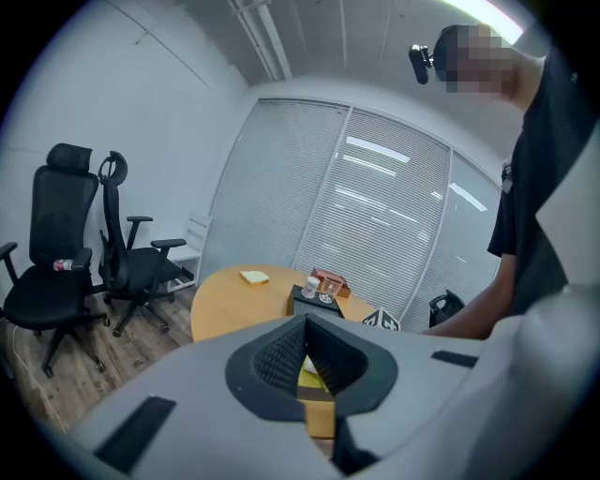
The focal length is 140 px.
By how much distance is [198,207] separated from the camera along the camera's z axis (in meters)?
1.428

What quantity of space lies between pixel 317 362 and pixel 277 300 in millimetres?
545

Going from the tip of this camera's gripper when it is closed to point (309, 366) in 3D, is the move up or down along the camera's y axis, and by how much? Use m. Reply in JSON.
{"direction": "down", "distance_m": 0.270}

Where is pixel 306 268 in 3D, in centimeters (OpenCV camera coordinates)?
(3.9, 23.8, 121.9)

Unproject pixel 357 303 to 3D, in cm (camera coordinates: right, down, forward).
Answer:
(36.9, 40.8, 85.3)

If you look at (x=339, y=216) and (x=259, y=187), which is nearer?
(x=339, y=216)

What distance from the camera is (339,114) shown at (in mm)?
1099

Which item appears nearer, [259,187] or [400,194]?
[400,194]

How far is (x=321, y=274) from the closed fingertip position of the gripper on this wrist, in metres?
0.912

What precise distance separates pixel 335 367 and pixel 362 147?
57.36 inches

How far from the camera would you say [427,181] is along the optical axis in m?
0.966

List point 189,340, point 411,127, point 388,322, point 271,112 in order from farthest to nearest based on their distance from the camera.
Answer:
1. point 271,112
2. point 411,127
3. point 189,340
4. point 388,322

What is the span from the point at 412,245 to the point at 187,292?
2348mm

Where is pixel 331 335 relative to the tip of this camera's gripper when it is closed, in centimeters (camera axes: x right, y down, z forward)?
(0.9, 0.0, -3.9)

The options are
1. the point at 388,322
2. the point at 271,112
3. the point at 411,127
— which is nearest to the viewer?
the point at 388,322

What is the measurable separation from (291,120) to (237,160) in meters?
0.706

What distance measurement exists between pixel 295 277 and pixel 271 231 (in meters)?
0.526

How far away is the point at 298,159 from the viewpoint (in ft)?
3.941

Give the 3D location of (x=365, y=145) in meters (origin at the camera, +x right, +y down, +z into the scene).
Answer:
(0.570, -0.860, 1.066)

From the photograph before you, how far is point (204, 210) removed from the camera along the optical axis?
4.637 feet

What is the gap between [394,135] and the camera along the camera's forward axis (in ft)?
3.292

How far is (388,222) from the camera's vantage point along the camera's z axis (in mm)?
1063

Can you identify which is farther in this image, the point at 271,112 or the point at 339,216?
the point at 271,112

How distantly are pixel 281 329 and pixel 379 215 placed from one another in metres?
1.225

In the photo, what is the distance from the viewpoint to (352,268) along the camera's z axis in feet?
3.741

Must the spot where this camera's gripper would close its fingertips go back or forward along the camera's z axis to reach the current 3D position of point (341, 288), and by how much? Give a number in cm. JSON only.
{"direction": "forward", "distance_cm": 76.0}

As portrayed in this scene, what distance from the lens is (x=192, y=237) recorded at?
140.4 centimetres
